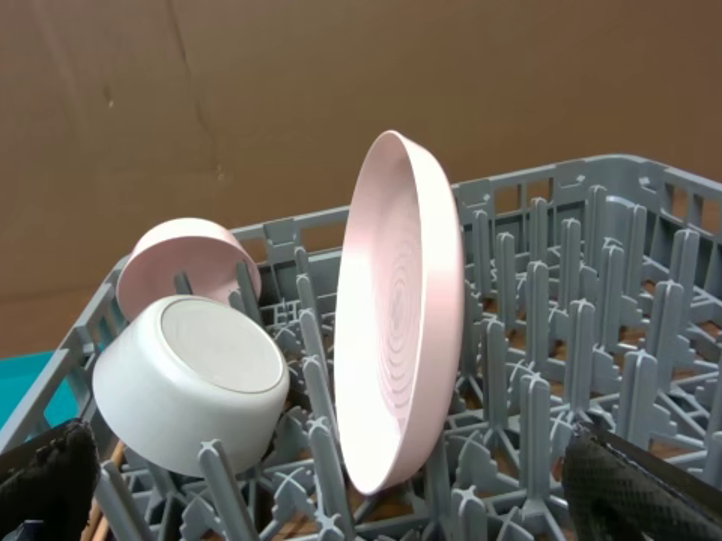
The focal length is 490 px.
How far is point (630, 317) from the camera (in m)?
0.384
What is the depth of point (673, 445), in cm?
27.4
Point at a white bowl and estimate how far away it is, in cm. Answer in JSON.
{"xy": [190, 377], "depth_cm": 25.6}
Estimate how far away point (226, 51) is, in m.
0.545
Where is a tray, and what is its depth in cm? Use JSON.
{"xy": [621, 263], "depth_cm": 38.6}
